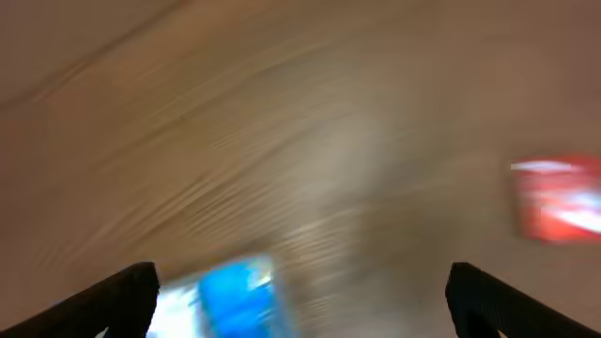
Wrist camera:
How far to the side of the end effector does the blue box at (235,296) lie in cm? Roughly 7.4 centimetres left.
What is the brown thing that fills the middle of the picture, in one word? Surface
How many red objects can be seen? There is one red object.
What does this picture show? A blurry close view of a brown, slightly shiny surface with a blue and white object near the bottom, a red object at the right, and two black gripper tips at the lower edge.
